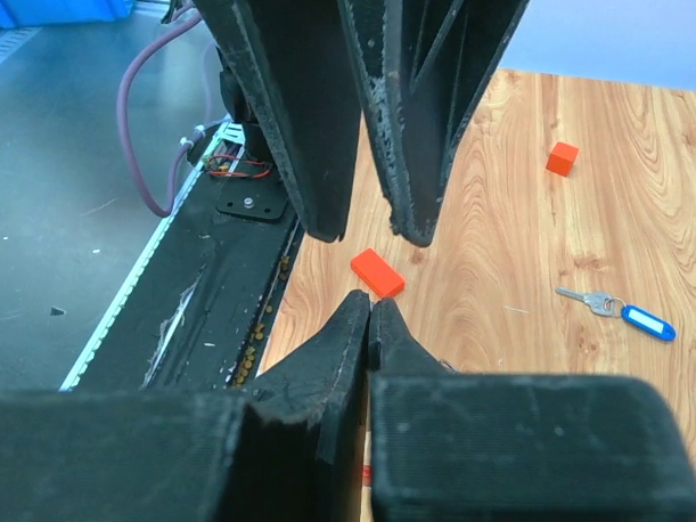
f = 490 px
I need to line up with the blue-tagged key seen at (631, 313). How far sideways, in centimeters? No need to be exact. 22 centimeters right.
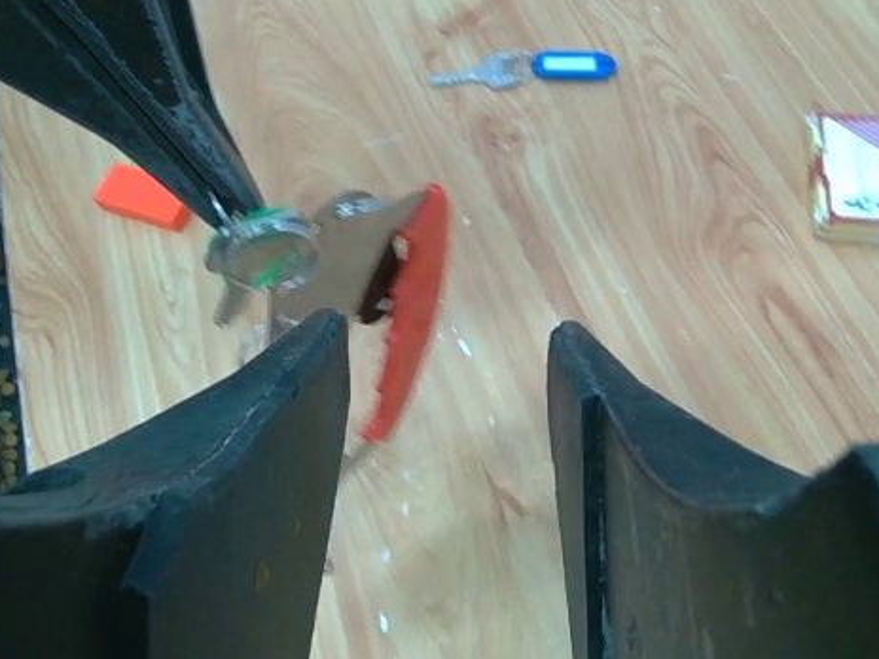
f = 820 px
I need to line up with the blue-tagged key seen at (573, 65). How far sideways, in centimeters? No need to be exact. 6 centimeters right.
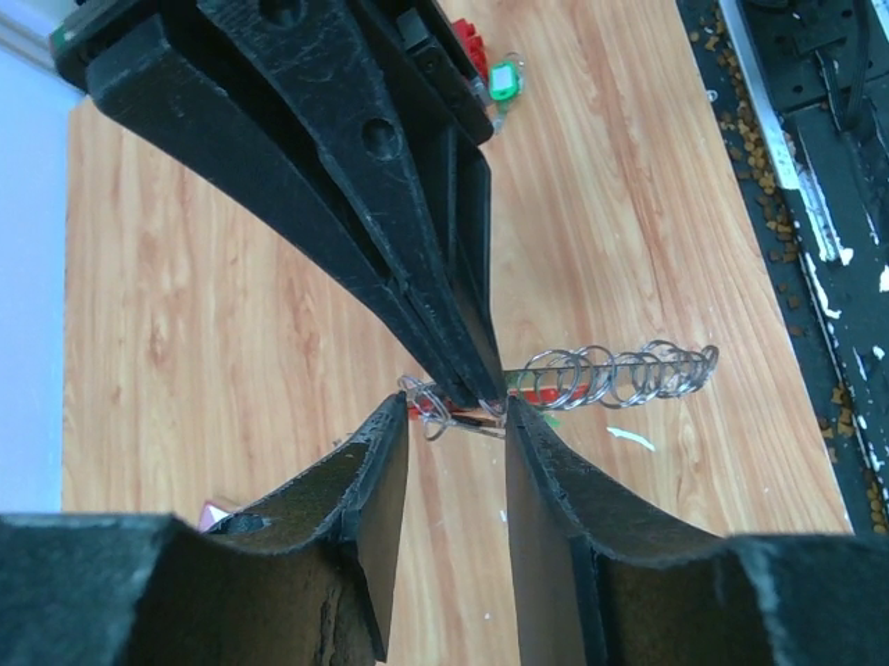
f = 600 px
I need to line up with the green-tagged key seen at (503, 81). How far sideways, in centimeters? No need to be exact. 3 centimeters right.
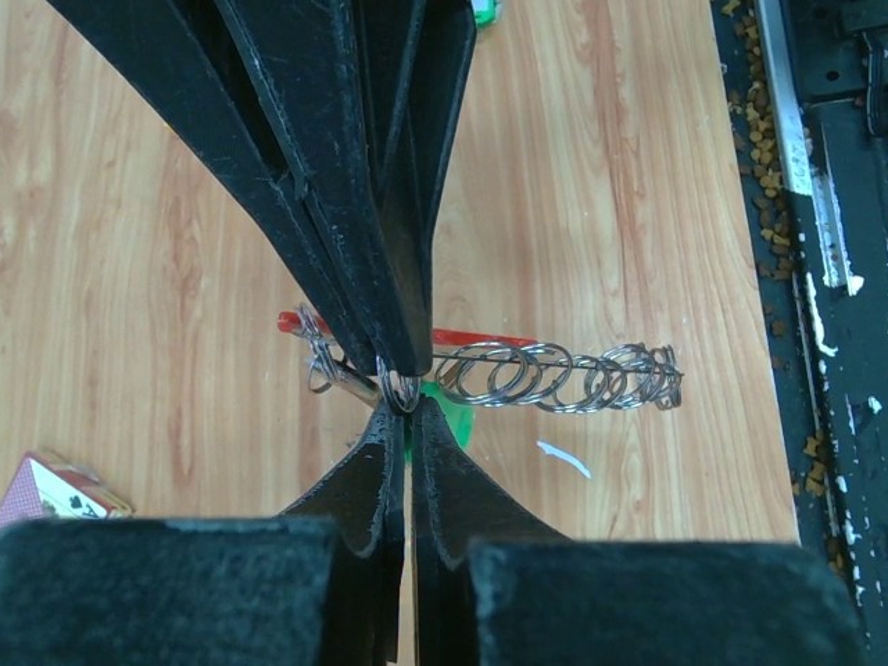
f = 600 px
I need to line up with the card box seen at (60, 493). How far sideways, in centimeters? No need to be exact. 24 centimeters left.
